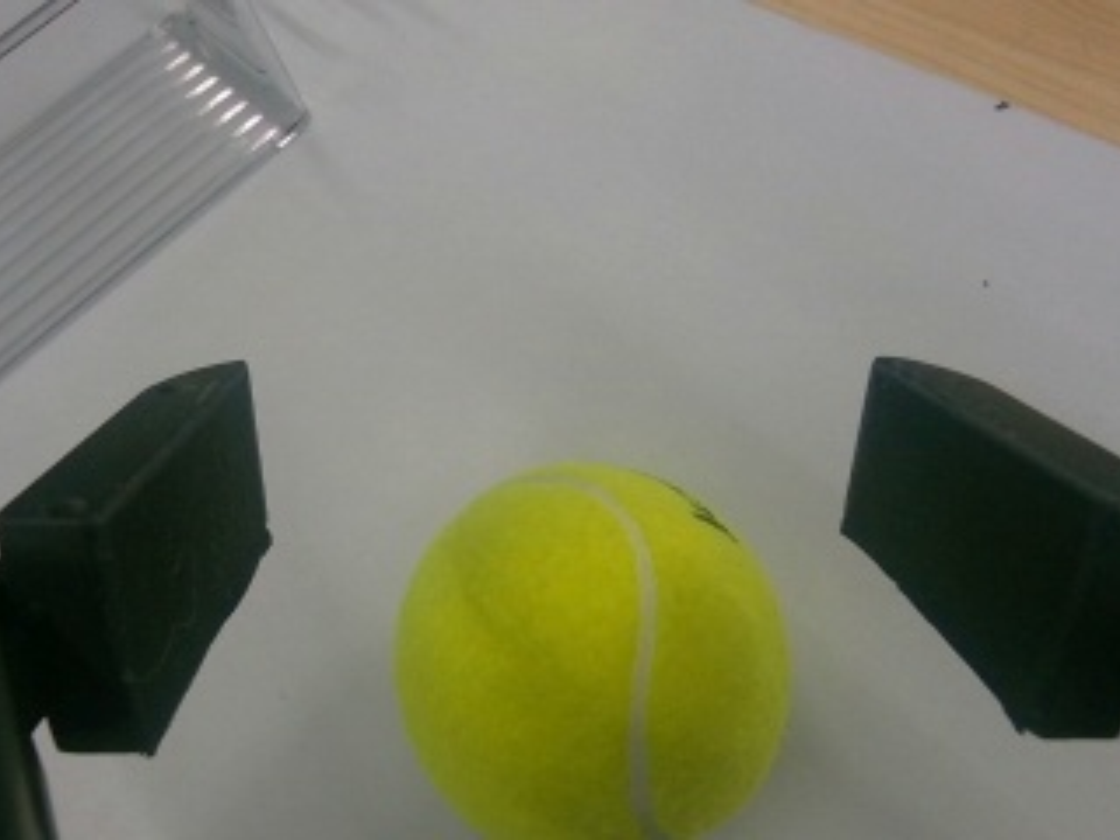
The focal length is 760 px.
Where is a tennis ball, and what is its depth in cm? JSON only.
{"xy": [593, 642], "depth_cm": 10.6}
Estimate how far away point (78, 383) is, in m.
0.23
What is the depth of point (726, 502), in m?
0.17
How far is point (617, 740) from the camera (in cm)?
10.5
